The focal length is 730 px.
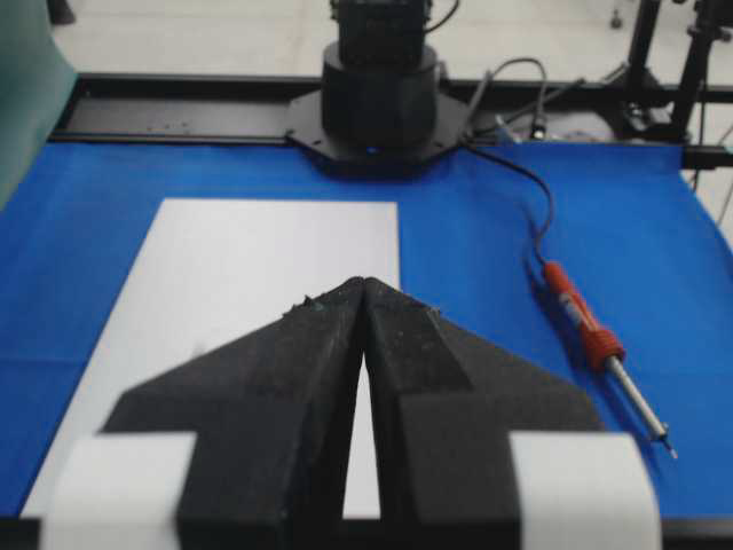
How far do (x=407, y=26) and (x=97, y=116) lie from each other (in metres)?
0.367

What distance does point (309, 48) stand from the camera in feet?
7.437

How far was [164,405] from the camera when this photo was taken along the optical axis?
7.5cm

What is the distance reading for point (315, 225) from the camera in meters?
0.604

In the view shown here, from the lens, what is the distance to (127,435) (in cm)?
7.0

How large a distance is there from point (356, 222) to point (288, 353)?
0.514 metres

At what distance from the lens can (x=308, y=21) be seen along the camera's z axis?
98.07 inches

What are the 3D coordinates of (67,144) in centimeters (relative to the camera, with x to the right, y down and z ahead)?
(-28.6, -12.5, 72.6)

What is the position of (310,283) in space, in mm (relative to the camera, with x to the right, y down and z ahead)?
(-32, 10, 537)

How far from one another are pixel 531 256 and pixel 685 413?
176 millimetres

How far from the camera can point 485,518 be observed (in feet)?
0.205

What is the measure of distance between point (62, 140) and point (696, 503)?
2.103 feet

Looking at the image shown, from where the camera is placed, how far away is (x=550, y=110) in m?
0.788

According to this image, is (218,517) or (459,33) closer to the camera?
(218,517)

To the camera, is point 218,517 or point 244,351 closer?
point 218,517

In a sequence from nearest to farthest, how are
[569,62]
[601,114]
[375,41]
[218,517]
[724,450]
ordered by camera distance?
[218,517] → [724,450] → [375,41] → [601,114] → [569,62]

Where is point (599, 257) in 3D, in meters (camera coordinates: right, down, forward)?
(0.193, -0.010, 0.571)

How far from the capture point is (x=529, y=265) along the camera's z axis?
22.02 inches

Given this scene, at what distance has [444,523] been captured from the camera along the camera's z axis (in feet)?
0.206

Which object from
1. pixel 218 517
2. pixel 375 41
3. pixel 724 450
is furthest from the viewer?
pixel 375 41

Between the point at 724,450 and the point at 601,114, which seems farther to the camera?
the point at 601,114

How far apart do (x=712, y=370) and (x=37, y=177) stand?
1.905 ft

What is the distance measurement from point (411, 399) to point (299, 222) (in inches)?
21.03
